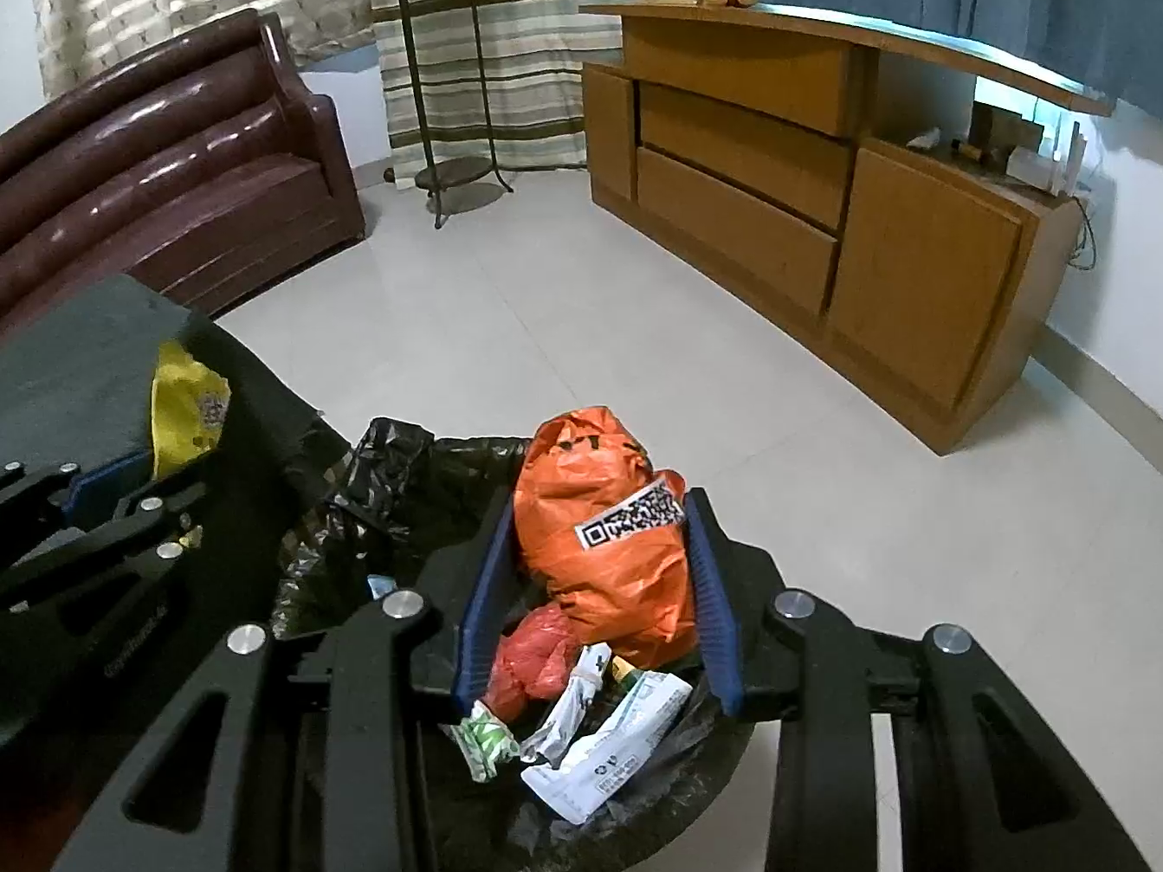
the orange bag at (610, 562) vs the plant stand nearer:
The orange bag.
the orange bag at (610, 562) aperture needed:
33mm.
